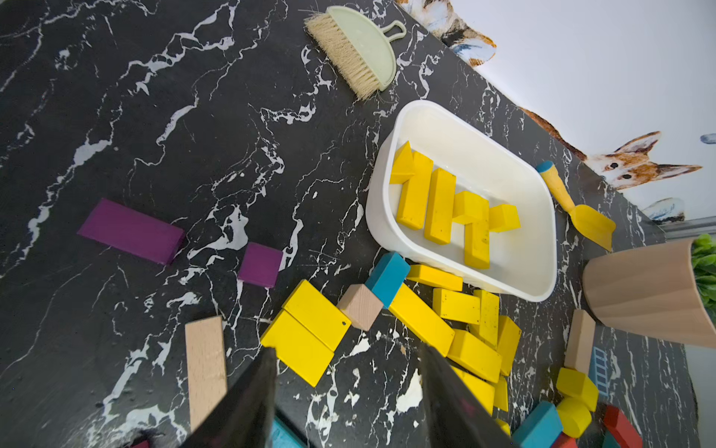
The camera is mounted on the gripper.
How far should the hand move laterally to line up with the yellow painted wooden block located at (408, 308)? Use centimetres.
Answer: Looks like 6.2 centimetres right.
The smooth white plastic tub located at (493, 173): how far in front of the fingers, along the direction the hand points? Use centimetres.
Answer: Around 26.7 centimetres to go.
Measure the sideways offset of the smooth white plastic tub located at (493, 173) from the jaws. Use centimetres.
Answer: It comes to 19.5 centimetres right.
